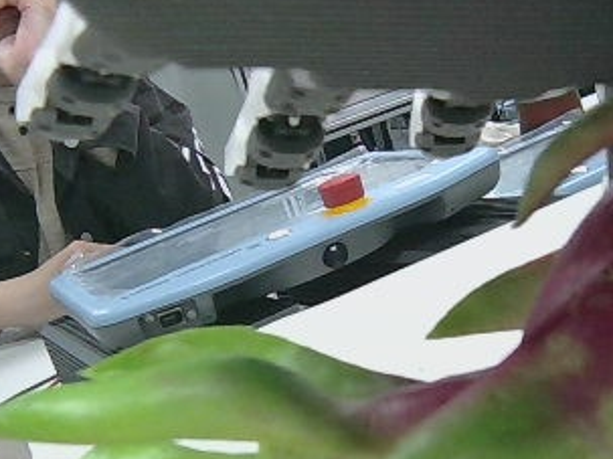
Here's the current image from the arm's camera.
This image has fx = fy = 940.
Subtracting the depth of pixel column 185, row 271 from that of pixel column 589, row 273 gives -47.0 cm.
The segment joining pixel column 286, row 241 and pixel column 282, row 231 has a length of 1.8 cm.
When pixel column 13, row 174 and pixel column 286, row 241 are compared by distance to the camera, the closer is pixel column 286, row 241.
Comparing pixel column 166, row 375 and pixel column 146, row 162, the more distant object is pixel column 146, row 162.
